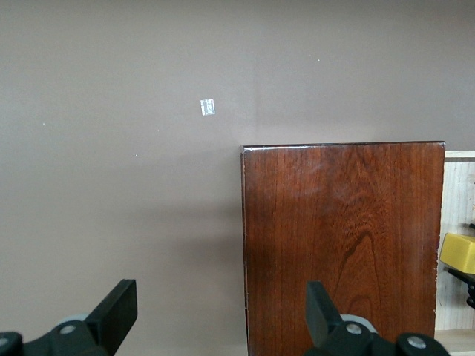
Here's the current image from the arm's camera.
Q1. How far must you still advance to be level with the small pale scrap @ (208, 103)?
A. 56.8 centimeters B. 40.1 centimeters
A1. B

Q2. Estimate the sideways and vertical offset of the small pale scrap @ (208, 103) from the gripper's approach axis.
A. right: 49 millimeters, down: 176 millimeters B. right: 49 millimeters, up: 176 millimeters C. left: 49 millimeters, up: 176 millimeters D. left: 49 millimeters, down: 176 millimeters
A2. C

